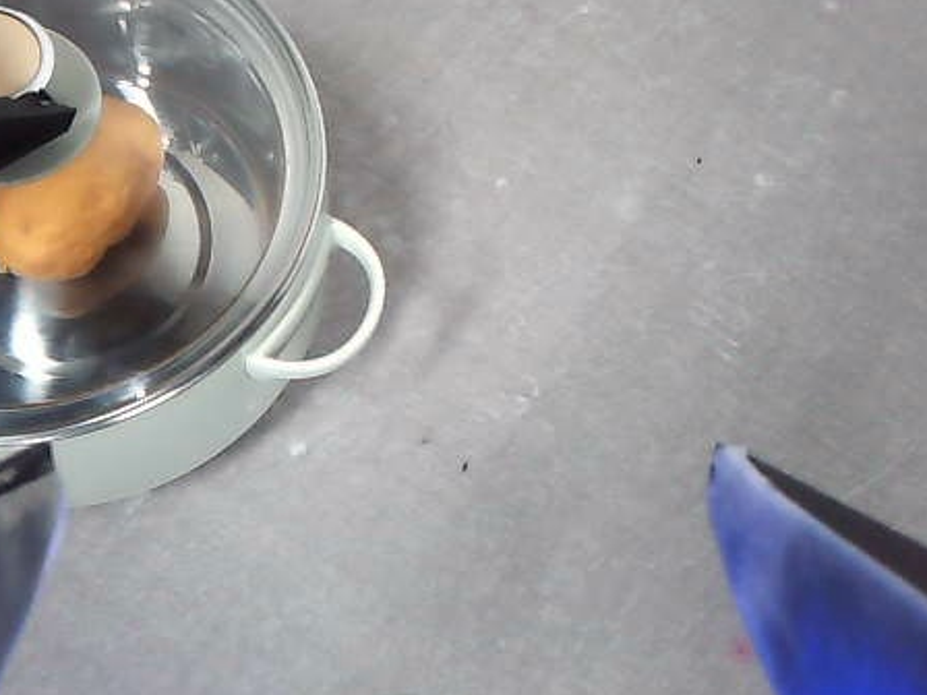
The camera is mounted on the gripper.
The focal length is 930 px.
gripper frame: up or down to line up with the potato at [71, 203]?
down
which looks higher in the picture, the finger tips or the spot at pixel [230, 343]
the spot at pixel [230, 343]
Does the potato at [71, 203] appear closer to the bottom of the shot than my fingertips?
no
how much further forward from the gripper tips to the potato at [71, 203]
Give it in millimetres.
272
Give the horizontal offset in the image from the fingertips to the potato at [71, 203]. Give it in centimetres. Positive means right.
-14
